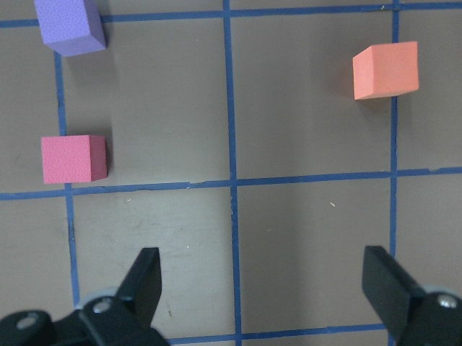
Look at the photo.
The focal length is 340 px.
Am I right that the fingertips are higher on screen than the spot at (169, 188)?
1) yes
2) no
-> 2)
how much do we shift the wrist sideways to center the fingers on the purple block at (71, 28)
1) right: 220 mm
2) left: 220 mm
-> 2)
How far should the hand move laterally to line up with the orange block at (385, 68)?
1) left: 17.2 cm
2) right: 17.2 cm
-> 2)
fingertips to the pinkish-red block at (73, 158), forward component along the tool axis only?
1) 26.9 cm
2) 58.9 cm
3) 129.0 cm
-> 1)
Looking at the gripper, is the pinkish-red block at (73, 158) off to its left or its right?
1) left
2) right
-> 1)
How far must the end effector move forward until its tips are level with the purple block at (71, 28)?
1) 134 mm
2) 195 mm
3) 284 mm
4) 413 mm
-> 3)
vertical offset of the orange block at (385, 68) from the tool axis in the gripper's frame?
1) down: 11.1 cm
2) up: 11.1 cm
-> 2)
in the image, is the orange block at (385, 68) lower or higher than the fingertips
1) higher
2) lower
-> 1)
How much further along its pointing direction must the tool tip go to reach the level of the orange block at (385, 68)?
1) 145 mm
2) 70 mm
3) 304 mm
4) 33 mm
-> 3)
